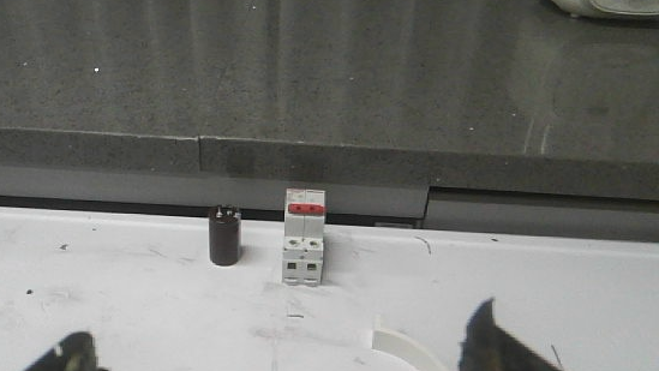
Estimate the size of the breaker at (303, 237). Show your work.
Physical span ~ 8.3 cm
Endpoints: (301, 282), (306, 190)
Span in pixels = sqrt((306 - 301)**2 + (282 - 190)**2) = 92 px
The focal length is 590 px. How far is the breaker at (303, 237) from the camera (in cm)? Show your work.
Distance from the camera = focal length * physical span / span in pixels = 590 * 8.3 / 92 = 53.2 cm
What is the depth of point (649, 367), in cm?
46.7
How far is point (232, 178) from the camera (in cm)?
59.4
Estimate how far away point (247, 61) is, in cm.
72.6
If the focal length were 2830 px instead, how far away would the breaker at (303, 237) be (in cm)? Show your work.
Distance from the camera = focal length * physical span / span in pixels = 2830 * 8.3 / 92 = 255.3 cm
